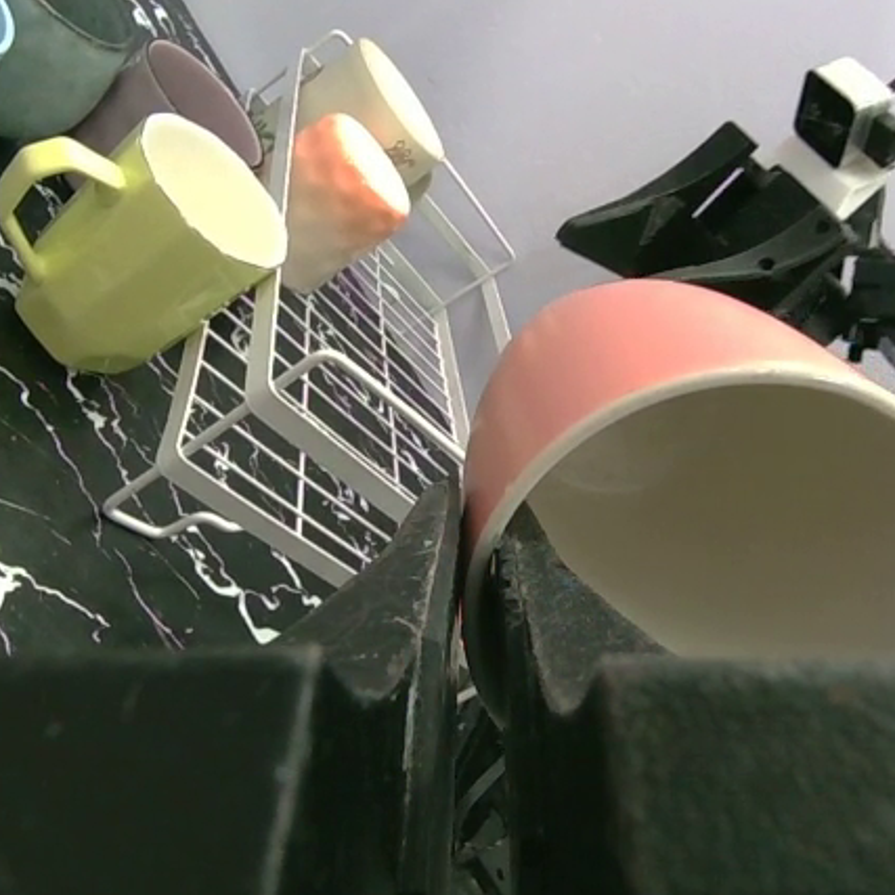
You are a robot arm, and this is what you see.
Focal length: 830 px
Query: Would an on-camera flash light the yellow-green mug at (172, 229) less strongly than the pink mug at (753, 501)?
Result: Yes.
Query: If a scanner swept across the photo starting from its right edge, which would it reach first, the pink mug at (753, 501) or the yellow-green mug at (172, 229)?
Result: The pink mug.
Query: Which sits closer to the frame's left border: the yellow-green mug at (172, 229) or the pink mug at (753, 501)?
Result: The yellow-green mug.
